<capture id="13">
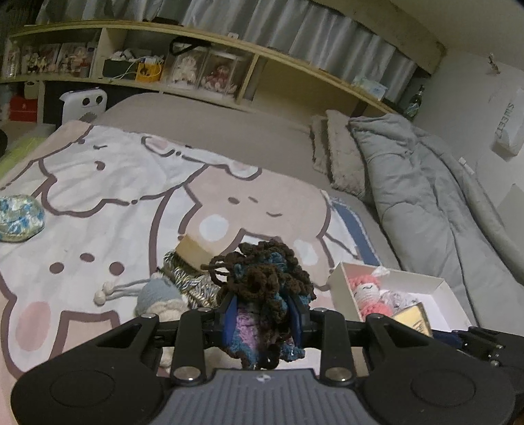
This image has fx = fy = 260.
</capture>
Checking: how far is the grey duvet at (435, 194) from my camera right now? The grey duvet at (435, 194) sits about 68.8 centimeters away.
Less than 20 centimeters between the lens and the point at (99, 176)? nope
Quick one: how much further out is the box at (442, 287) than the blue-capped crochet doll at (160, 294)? Looks like 23.2 centimeters.
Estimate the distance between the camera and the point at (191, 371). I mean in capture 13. Estimated at 5.8 centimeters.
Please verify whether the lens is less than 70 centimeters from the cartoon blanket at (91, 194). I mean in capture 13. yep
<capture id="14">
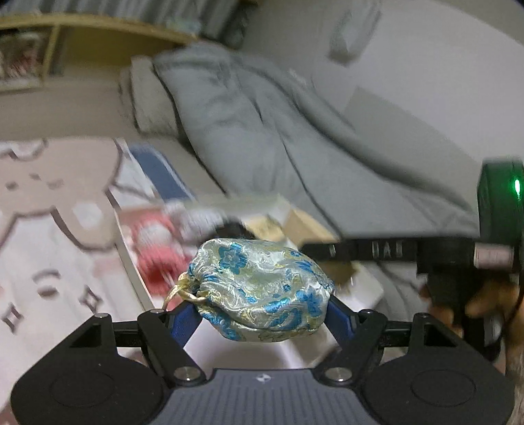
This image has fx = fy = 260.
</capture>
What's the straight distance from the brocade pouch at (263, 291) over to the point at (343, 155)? Best guess: 61.9 centimeters.
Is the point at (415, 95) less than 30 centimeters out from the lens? nope
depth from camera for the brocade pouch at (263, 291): About 12.5 centimeters.
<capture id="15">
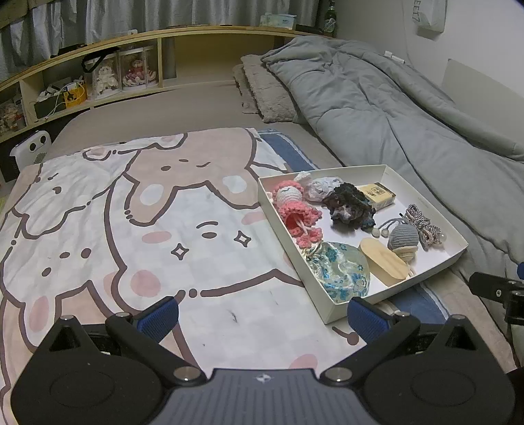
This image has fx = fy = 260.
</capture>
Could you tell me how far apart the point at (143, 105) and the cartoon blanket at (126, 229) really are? Somewhere around 72.2 centimeters.
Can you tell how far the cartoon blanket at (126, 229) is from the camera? Around 39.3 centimeters.
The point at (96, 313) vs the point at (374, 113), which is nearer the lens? Should be the point at (96, 313).
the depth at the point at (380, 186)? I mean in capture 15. 50.7 centimeters from the camera.
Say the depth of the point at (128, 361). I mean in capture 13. Depth: 5.6 centimeters.
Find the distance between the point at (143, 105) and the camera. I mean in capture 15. About 89.1 centimeters from the camera.
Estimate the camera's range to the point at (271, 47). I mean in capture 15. About 126.4 centimeters from the camera.
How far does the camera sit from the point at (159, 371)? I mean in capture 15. I'd say 5.7 centimeters.
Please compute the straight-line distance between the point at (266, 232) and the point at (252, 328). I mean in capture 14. I'd say 29.3 centimeters.
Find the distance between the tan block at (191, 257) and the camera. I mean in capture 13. About 27.1 centimeters.
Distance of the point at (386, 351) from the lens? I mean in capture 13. I'd estimate 6.4 centimeters.
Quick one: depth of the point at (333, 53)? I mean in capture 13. It's 115.8 centimeters away.
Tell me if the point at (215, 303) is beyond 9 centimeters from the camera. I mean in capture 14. yep
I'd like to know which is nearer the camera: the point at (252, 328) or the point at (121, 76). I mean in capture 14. The closer one is the point at (252, 328).
